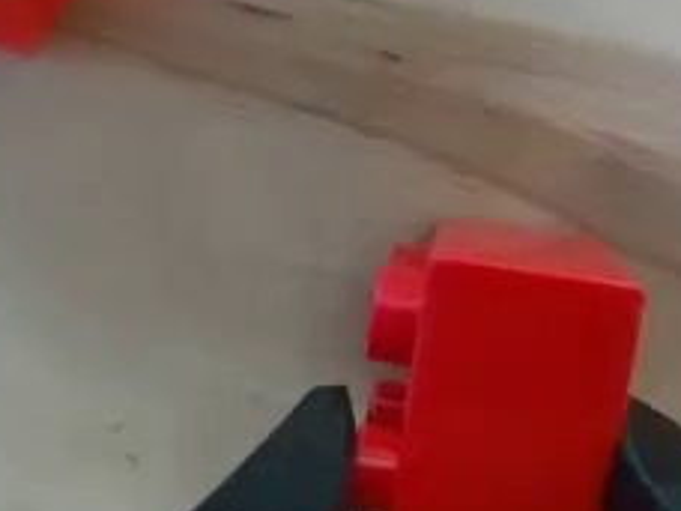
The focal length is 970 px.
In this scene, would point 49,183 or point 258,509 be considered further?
point 49,183

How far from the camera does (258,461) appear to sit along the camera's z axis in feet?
0.27

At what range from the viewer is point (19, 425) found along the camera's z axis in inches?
4.93

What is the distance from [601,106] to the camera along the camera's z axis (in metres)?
0.11

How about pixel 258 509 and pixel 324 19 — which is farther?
pixel 324 19

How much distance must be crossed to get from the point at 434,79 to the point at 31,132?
0.05m

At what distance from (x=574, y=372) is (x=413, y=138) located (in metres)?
0.04

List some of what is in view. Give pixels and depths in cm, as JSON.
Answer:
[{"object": "small red brick", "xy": [500, 413], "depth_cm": 8.8}]

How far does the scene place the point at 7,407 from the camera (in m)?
0.12

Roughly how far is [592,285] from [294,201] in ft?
0.14

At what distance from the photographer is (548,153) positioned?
0.373ft

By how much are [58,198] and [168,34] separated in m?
0.02

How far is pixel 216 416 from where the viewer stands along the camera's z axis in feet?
0.40

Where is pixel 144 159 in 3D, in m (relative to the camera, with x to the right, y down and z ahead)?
(-0.023, -0.011, 0.118)

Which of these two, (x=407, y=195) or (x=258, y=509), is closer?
(x=258, y=509)

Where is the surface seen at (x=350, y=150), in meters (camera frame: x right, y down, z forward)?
(0.001, -0.012, 0.116)

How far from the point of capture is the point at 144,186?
0.12 meters

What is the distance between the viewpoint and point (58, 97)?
118 millimetres
